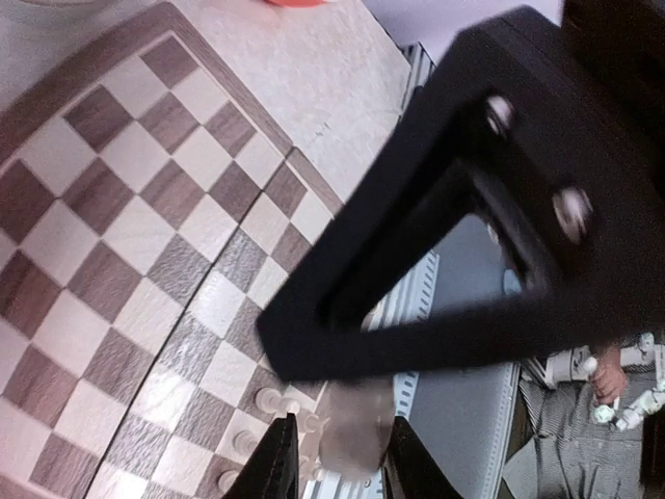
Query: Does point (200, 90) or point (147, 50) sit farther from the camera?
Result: point (200, 90)
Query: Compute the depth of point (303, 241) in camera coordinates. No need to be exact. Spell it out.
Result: twenty-five centimetres
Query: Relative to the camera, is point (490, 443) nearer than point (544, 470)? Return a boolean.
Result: true
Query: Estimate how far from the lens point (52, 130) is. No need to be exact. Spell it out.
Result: fourteen centimetres
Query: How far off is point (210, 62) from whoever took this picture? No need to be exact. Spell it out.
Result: twenty-one centimetres
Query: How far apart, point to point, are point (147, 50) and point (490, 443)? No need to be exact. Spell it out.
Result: seventy-two centimetres
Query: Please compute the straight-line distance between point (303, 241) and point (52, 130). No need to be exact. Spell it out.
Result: seventeen centimetres
